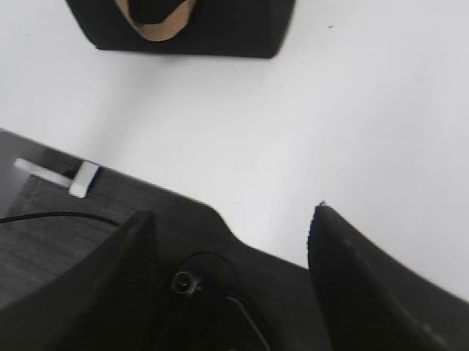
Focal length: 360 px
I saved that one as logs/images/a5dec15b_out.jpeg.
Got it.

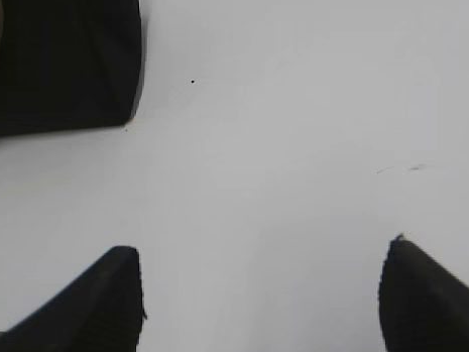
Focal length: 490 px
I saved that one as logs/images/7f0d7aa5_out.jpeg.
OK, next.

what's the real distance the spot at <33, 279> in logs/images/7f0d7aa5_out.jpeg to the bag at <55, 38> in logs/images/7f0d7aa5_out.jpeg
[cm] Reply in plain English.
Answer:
Best guess: 18.1 cm.
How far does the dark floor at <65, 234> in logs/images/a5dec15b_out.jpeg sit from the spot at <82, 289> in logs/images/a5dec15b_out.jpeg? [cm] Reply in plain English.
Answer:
Roughly 132.9 cm.
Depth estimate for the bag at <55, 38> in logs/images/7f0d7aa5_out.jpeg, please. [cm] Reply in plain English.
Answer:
Estimated at 38.8 cm.
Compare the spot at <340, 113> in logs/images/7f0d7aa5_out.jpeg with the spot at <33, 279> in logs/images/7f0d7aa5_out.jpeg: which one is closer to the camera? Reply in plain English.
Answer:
The spot at <33, 279> in logs/images/7f0d7aa5_out.jpeg is in front.
